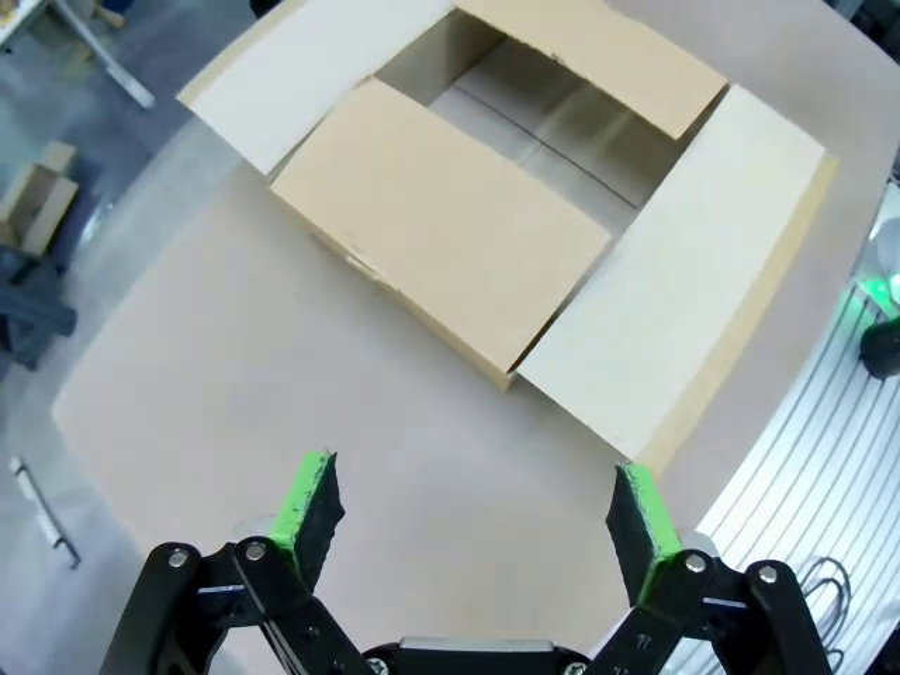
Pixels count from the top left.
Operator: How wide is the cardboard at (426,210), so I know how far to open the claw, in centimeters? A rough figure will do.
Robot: I'd say 13 cm.
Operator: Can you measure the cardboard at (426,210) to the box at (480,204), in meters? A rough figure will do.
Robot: It's about 0.04 m.
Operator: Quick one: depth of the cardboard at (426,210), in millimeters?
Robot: Maybe 365 mm.
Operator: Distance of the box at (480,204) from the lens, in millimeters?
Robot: Its depth is about 358 mm.
